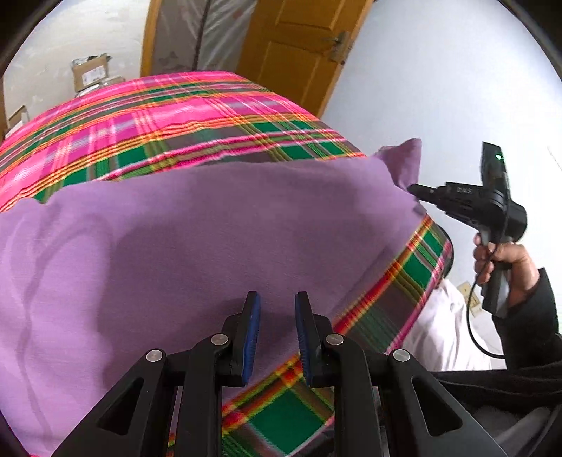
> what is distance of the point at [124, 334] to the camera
9.7 cm
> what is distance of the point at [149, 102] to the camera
28.6 cm
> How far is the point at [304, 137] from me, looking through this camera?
31.3 cm
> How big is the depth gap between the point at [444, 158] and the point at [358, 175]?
49.0 cm
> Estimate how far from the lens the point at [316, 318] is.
9.6 cm
